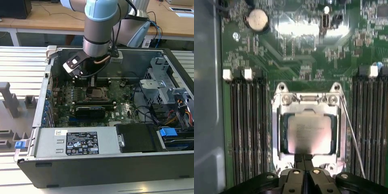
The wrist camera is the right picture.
### What's the as-the-crow-flies distance from the cover near (275,138) to the cpu near (309,132) in millimetres?
Around 36 mm

### Could you tell me how far apart the spot at (278,104) and the spot at (230,182) really are in millimetres?
Around 103 mm

### What's the z-distance of the cpu near (309,132) from the camera in millimetres?
Around 159 mm

### Find the distance between the cover near (275,138) and the camera. (Unit: millimetres)
Around 167 mm

### What's the spatial distance between the spot at (210,82) and the spot at (222,18) in millimetres?
Around 69 mm

### distance from camera to the spot at (222,18) in millimetres?
Around 165 mm

